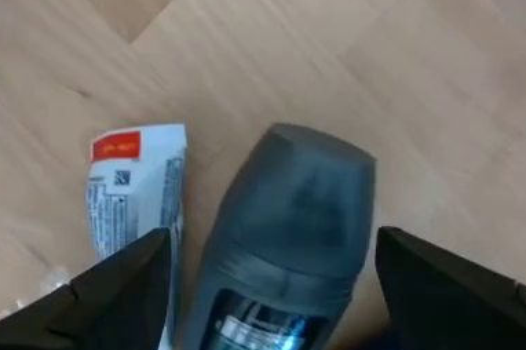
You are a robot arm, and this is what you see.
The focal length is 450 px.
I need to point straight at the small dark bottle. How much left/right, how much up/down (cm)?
0.4 right and 0.8 down
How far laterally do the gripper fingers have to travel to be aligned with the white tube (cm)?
4.3 left
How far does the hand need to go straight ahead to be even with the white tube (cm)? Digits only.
2.7
